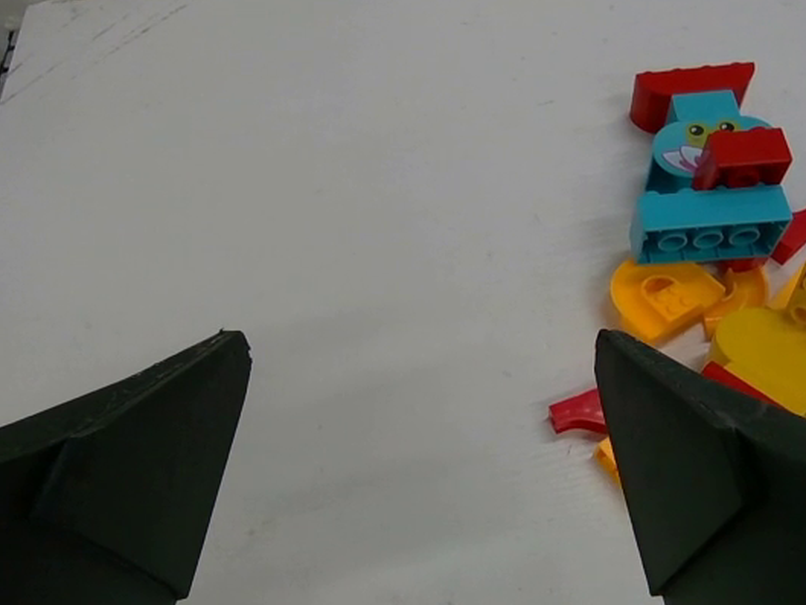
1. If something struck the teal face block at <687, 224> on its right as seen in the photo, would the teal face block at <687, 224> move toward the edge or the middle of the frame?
the middle
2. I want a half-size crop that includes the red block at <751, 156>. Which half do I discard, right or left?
left
